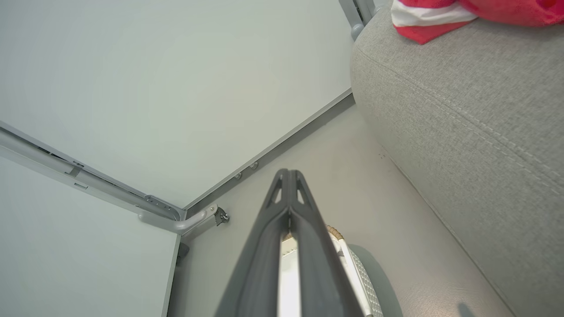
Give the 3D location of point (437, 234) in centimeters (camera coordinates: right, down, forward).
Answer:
(31.9, 12.5, 43.9)

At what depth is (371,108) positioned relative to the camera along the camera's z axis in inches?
13.90

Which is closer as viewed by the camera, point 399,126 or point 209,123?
point 399,126

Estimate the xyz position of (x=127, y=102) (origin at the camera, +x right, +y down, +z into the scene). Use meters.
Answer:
(-0.480, -0.222, 0.664)

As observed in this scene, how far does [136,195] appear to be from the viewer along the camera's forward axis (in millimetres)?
933

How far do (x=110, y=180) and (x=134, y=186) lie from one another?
0.088 meters

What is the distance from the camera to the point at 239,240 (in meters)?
0.809

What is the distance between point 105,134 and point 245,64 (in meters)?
0.538

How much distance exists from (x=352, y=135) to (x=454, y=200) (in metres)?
0.527

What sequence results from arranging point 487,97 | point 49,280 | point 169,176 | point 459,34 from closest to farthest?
point 487,97 < point 459,34 < point 49,280 < point 169,176

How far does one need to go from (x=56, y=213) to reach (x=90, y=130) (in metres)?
0.279

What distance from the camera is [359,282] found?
0.330 meters

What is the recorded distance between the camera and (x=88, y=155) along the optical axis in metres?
0.773

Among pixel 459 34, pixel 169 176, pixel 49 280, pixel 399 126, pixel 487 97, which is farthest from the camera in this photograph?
pixel 169 176

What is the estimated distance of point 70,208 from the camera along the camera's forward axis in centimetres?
66.0

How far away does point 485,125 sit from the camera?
6.84 inches

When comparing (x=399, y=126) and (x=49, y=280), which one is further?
(x=49, y=280)

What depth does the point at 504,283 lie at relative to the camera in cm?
21.3

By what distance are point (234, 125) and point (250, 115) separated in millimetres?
71

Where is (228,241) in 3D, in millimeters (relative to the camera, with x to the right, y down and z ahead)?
(-211, 262, 850)

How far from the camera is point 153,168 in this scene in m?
0.859

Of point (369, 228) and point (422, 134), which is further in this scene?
point (369, 228)

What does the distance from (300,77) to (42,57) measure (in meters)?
0.700
